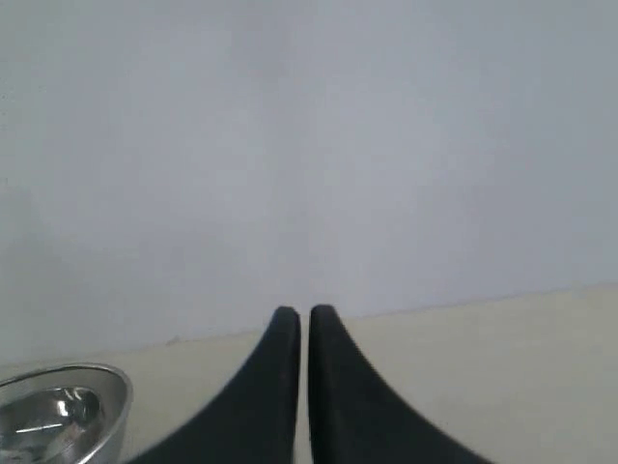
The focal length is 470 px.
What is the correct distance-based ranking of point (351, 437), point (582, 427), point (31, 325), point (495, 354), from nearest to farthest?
point (351, 437), point (582, 427), point (495, 354), point (31, 325)

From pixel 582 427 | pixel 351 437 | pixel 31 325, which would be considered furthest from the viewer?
pixel 31 325

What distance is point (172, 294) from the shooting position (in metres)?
0.69

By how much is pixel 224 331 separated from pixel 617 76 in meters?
0.64

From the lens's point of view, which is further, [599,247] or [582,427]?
[599,247]

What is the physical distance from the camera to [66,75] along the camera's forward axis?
609 mm

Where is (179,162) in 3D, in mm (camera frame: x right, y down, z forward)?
(-174, -64, 642)

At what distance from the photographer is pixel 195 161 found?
25.29 inches

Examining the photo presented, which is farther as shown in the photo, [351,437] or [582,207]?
[582,207]

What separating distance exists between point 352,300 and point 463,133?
28.2 cm

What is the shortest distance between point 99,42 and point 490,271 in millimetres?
611

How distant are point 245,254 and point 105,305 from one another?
0.719 feet

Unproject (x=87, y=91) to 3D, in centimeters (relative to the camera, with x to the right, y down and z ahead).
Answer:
(-28.3, -15.3, 61.4)

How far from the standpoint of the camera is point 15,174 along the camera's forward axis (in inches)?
25.28

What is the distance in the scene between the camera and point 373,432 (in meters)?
0.07

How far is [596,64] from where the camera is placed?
0.63 meters

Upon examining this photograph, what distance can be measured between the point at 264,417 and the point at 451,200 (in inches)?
24.91

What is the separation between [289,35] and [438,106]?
0.22m

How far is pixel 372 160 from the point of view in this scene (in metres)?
0.65

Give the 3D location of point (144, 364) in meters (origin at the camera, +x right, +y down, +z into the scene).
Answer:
(-0.231, 0.217, 0.674)

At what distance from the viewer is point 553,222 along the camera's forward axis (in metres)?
0.68

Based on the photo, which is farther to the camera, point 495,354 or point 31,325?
point 31,325

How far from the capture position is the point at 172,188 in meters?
0.65
